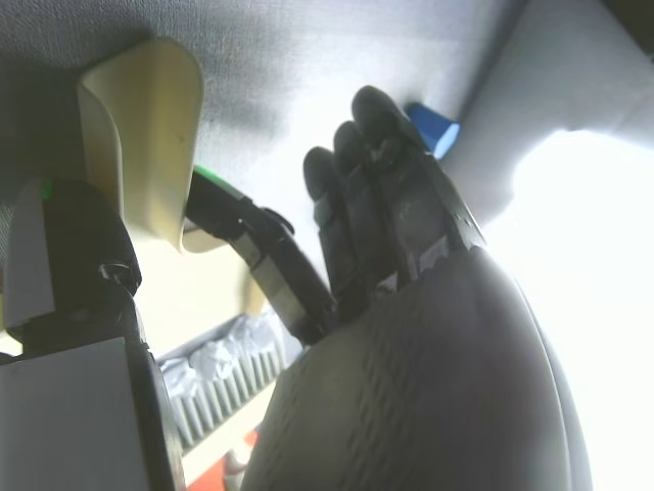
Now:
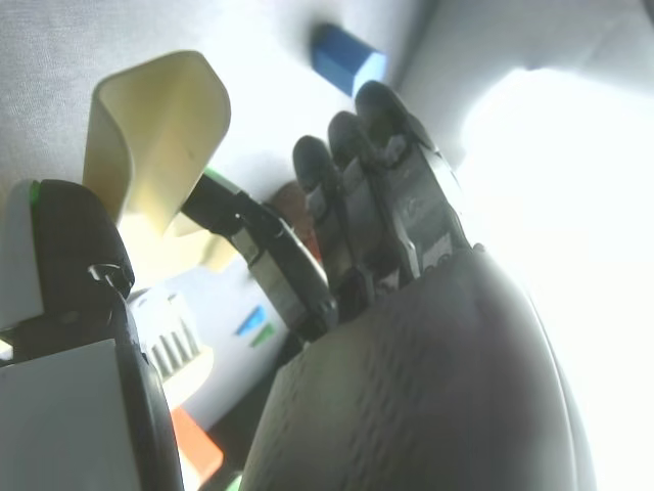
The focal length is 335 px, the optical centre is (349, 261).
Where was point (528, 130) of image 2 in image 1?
[571, 178]
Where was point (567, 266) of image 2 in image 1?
[611, 297]
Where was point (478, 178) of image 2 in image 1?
[525, 218]
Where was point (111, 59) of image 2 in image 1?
[295, 138]
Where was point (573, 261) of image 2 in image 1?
[617, 292]
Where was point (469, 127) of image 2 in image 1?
[517, 175]
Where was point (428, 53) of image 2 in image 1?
[480, 116]
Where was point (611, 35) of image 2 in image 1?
[641, 104]
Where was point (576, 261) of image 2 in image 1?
[620, 292]
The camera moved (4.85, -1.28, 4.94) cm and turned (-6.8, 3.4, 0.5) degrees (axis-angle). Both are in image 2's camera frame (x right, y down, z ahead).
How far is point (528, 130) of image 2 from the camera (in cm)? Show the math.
Match in image 1: (571, 178)
Lens distortion: small
Without the rotation = (571, 178) rotated by (6.8, -3.4, -0.5) degrees = (550, 136)
Disparity in x = 550 - 528 = 22 px
Pixels from centre = 550 - 349 = 201 px
Depth = (focal length * move right - pixels from centre * move ahead) / disparity = (335 * 4.85 - 201 * 4.94) / 22 = (1624.75 - 992.94) / 22 = 631.81 / 22 = 28.7 cm
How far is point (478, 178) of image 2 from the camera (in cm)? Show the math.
Match in image 1: (525, 218)
Lens distortion: small
Without the rotation = (525, 218) rotated by (6.8, -3.4, -0.5) degrees = (503, 177)
Disparity in x = 503 - 478 = 25 px
Pixels from centre = 503 - 349 = 154 px
Depth = (focal length * move right - pixels from centre * move ahead) / disparity = (335 * 4.85 - 154 * 4.94) / 25 = (1624.75 - 760.76) / 25 = 863.99 / 25 = 34.6 cm
